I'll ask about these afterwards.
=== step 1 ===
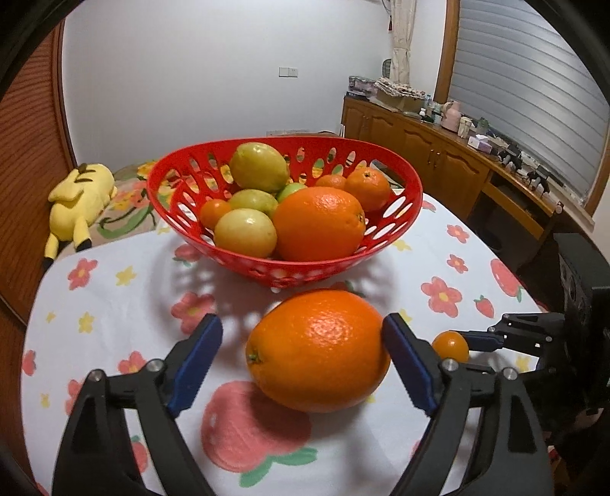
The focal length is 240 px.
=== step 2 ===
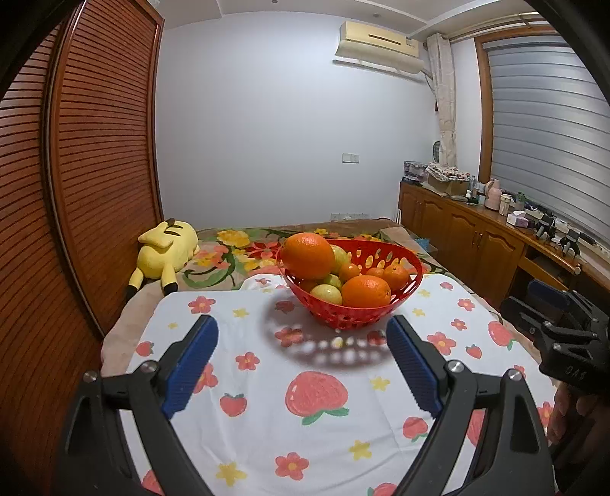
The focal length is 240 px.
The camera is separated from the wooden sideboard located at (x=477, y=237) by 1.33m.
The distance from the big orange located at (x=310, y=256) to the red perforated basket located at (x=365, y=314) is 0.13m.
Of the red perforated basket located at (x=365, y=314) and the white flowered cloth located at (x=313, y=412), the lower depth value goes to the white flowered cloth.
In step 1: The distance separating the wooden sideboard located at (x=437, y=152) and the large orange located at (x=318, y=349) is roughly 1.59m.
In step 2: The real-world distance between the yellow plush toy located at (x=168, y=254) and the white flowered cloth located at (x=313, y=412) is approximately 0.90m.
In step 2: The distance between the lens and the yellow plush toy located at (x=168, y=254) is 0.89m.
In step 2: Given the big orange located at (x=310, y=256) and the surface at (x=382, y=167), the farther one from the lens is the surface at (x=382, y=167).
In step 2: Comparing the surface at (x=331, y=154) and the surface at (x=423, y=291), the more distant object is the surface at (x=331, y=154).
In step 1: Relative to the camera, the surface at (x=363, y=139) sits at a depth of 1.89m.
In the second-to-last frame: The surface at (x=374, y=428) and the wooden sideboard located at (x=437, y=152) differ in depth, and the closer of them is the surface at (x=374, y=428).
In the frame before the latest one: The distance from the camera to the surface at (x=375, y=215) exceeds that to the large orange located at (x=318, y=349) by 0.13m.
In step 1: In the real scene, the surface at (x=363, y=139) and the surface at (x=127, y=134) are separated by 2.08m, point to point.
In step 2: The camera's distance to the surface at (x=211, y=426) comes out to 0.21m.
